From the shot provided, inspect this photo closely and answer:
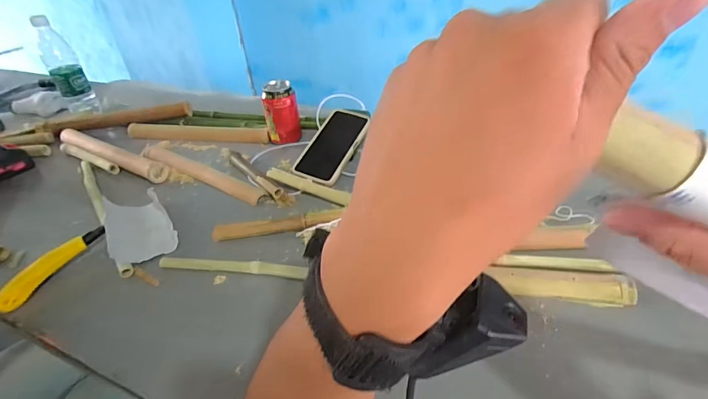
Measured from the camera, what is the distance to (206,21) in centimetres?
135.1

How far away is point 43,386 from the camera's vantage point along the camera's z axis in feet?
2.526

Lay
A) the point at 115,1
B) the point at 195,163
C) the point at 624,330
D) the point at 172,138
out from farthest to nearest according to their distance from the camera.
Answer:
1. the point at 115,1
2. the point at 172,138
3. the point at 195,163
4. the point at 624,330

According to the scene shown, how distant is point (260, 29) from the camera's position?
142.4 cm

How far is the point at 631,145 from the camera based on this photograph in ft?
0.487

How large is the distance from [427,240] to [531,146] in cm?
4.7

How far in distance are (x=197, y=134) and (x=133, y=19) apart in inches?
30.35

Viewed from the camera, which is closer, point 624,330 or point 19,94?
point 624,330

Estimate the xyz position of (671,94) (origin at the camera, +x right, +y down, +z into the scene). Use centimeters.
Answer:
(81.3, -26.7, 95.7)

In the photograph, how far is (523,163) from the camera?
0.123 m

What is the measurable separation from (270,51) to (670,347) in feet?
4.633

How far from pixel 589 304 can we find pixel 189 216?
0.551 metres

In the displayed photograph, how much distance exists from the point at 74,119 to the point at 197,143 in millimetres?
269

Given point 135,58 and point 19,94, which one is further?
point 135,58

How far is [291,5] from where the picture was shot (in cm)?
132.4

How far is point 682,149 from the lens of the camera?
0.148m

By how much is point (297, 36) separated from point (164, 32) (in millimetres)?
438

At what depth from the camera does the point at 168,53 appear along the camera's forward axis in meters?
1.368

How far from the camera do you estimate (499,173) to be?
0.407 feet

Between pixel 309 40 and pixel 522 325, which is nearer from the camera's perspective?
pixel 522 325

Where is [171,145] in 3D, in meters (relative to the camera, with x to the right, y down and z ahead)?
(-0.368, -0.109, 0.804)

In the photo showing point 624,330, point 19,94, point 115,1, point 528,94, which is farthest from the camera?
point 115,1

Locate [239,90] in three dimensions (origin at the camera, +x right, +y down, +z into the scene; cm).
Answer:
(-43.7, -41.7, 151.4)
